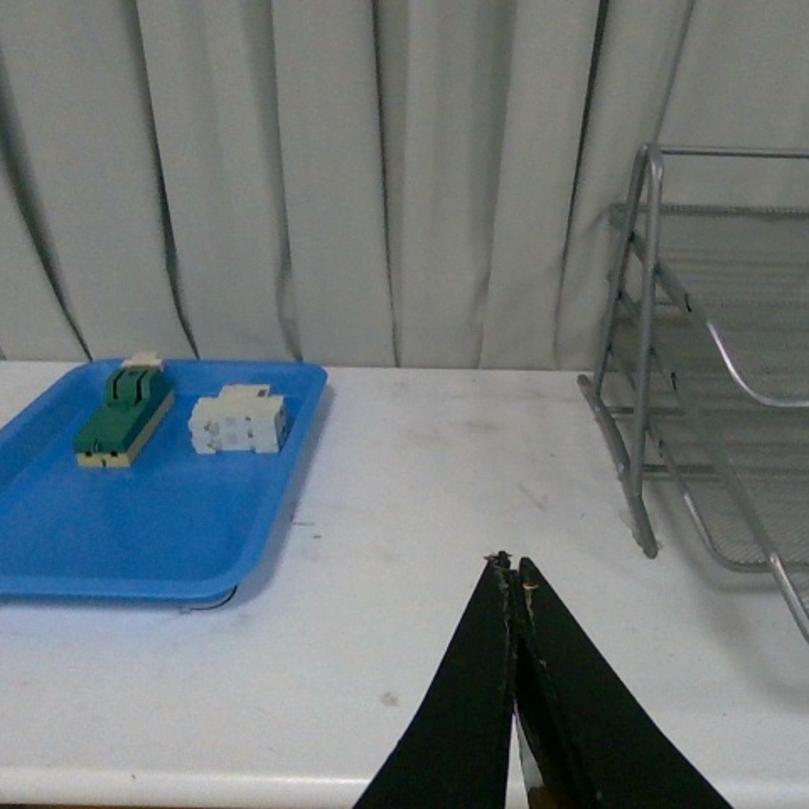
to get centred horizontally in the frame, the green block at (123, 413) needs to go right.
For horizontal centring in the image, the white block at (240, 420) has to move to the right.
